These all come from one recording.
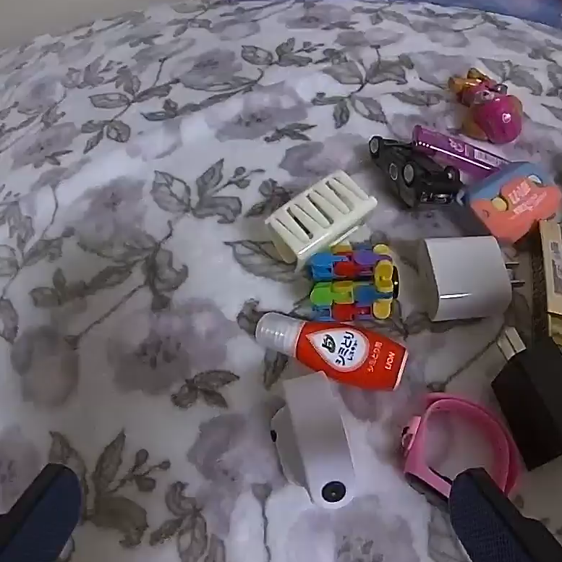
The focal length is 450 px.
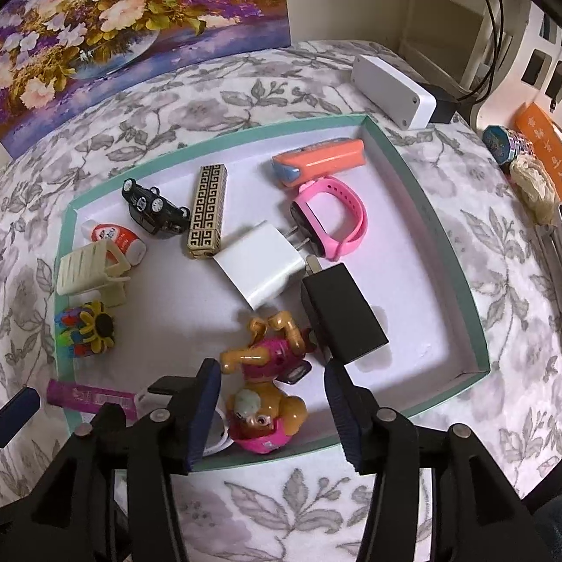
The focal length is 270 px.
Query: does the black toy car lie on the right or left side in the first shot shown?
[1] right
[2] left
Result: [1]
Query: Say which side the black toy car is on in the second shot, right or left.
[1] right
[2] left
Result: [2]
